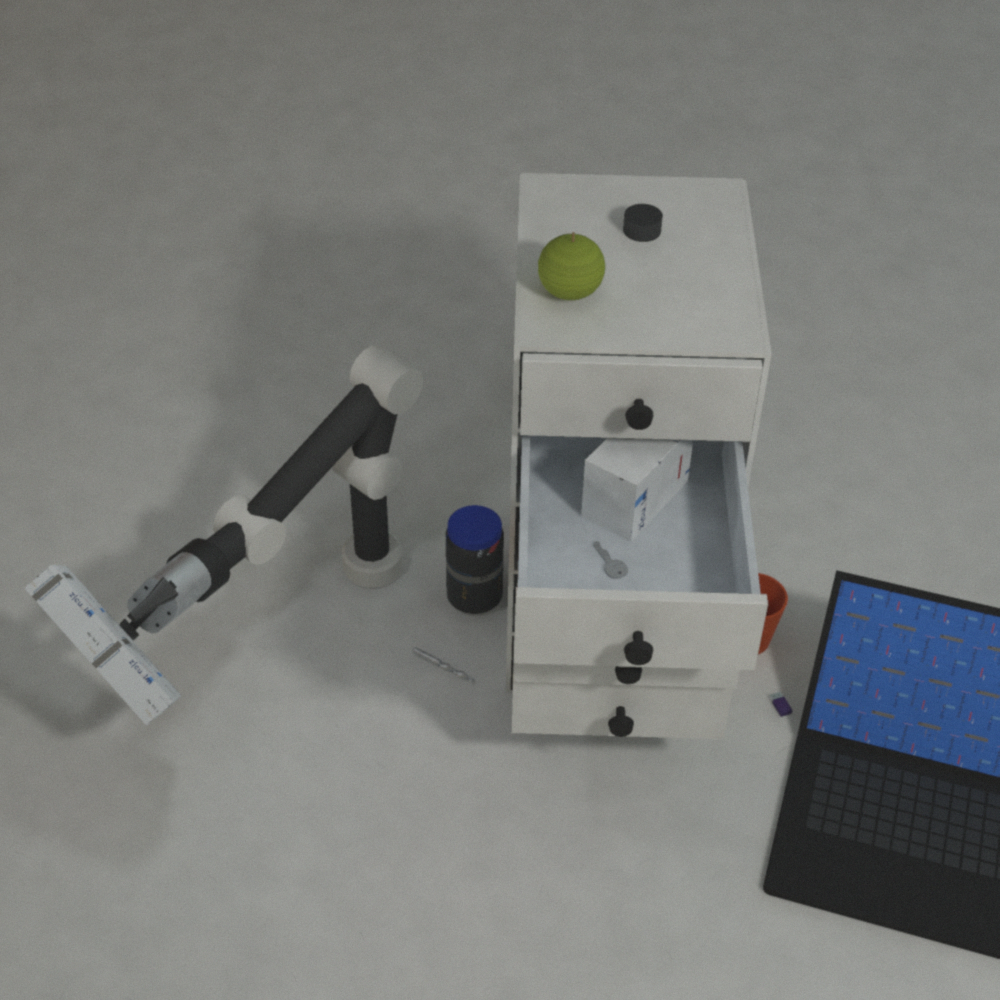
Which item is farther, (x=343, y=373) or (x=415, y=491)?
(x=343, y=373)

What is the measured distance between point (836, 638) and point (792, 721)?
0.408 feet

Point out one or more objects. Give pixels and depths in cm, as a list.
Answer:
- laptop [898,768]: 180.7 cm
- jar [474,559]: 190.2 cm

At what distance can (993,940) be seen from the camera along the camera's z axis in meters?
1.654

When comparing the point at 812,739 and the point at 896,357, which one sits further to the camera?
the point at 896,357

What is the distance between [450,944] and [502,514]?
0.638 meters

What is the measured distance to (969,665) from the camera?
1.780m

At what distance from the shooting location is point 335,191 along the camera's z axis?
2638 mm

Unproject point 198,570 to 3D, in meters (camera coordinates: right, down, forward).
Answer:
(-0.335, 0.078, 1.745)

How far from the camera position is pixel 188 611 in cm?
197.8

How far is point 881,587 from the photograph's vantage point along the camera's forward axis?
1.791m

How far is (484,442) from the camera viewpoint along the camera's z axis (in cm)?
220.5

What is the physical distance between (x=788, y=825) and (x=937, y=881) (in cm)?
16.8

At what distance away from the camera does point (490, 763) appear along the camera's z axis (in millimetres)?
1820

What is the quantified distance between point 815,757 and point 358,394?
2.220 feet

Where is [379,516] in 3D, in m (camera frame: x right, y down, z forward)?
(-0.149, 0.020, 1.943)

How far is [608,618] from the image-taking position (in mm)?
1457

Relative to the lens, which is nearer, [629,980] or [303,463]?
[629,980]
